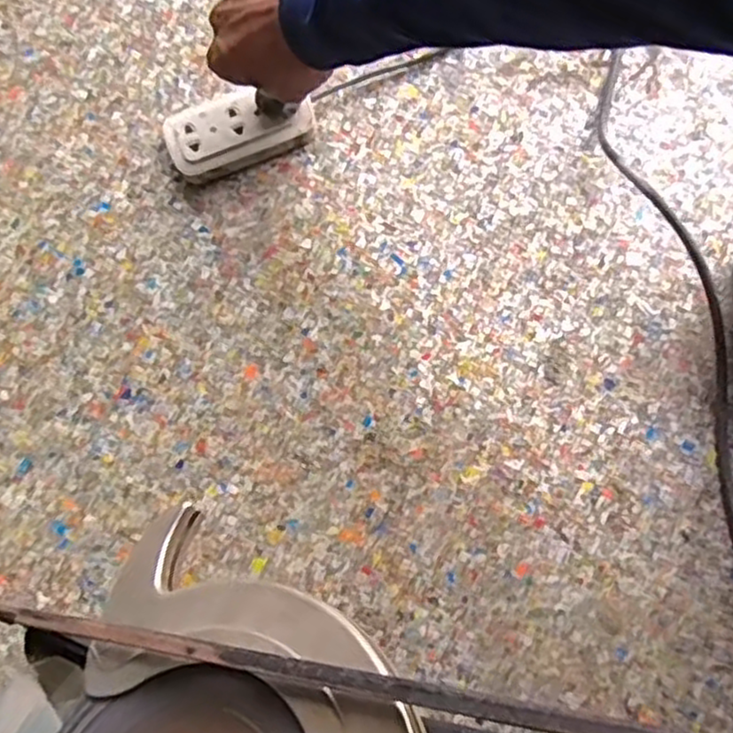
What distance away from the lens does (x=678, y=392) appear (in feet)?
1.723

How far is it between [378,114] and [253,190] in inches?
4.80

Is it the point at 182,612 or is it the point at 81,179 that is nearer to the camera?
the point at 182,612

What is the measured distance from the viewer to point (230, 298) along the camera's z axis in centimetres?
56.9

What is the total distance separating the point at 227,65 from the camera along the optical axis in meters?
0.462

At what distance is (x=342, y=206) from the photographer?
0.577 m

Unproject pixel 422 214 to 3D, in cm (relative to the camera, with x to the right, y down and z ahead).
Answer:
(4.6, -12.3, 57.0)

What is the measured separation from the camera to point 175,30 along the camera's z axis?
2.020ft

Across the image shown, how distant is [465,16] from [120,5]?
1.399 ft

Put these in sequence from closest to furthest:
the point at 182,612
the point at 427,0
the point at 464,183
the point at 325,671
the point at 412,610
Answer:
1. the point at 325,671
2. the point at 427,0
3. the point at 182,612
4. the point at 412,610
5. the point at 464,183

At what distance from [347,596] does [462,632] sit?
87 mm

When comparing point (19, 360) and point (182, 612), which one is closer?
point (182, 612)

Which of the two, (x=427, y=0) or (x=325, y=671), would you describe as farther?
(x=427, y=0)

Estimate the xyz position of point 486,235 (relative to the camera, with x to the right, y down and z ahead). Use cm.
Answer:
(9.7, -10.6, 56.2)

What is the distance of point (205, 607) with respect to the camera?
1.225 ft

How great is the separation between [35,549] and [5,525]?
0.096 feet

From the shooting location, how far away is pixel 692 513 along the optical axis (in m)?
0.508

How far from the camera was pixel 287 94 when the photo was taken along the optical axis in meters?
0.467

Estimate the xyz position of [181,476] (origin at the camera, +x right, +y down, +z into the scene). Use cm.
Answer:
(-13.9, 8.3, 54.8)

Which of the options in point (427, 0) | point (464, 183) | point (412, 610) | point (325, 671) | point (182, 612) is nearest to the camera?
point (325, 671)

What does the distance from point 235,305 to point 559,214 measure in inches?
10.65

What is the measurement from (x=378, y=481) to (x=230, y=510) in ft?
0.371

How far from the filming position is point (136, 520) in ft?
1.782
